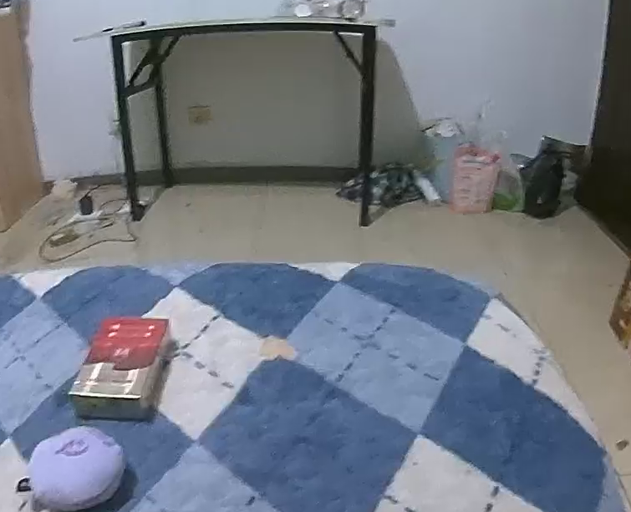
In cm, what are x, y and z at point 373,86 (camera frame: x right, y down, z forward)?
(18.6, -54.7, 158.3)

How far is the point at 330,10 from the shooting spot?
161.6cm

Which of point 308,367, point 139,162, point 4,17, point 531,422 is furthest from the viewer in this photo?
point 139,162

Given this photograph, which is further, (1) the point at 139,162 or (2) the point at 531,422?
(1) the point at 139,162

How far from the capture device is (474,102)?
2.062 meters

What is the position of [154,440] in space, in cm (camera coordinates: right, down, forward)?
(-10.9, 12.1, 31.8)

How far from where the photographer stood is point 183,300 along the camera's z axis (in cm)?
45.2

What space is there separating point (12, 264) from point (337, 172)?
1326 millimetres

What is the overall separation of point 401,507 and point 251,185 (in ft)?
6.271

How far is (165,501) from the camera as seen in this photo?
276 mm

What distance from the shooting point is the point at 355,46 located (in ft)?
6.111

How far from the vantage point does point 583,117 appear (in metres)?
2.060

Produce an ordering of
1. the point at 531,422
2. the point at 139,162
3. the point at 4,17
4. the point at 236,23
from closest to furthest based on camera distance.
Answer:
the point at 531,422 < the point at 236,23 < the point at 4,17 < the point at 139,162

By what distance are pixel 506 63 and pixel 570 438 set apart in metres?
2.023

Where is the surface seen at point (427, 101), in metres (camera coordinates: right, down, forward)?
(0.464, -0.660, 2.063)

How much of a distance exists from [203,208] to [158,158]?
416 mm

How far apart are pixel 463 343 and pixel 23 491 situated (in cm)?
34.5

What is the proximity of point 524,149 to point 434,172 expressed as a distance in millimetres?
490

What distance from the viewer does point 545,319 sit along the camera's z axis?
1350mm

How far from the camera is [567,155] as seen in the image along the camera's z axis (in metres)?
2.030

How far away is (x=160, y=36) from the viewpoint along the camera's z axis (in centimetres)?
154.5

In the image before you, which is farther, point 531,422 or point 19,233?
point 19,233

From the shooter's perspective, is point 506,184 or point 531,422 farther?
point 506,184
